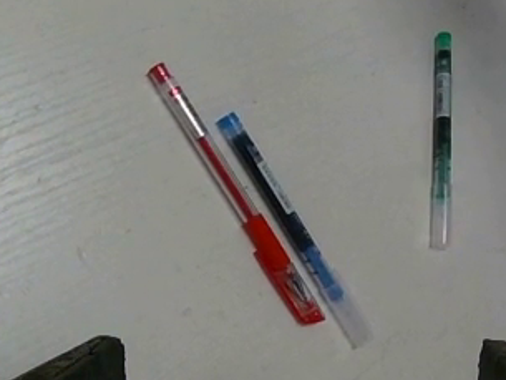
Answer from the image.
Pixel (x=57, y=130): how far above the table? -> 0 millimeters
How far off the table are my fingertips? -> 158 millimeters
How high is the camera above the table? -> 282 millimeters
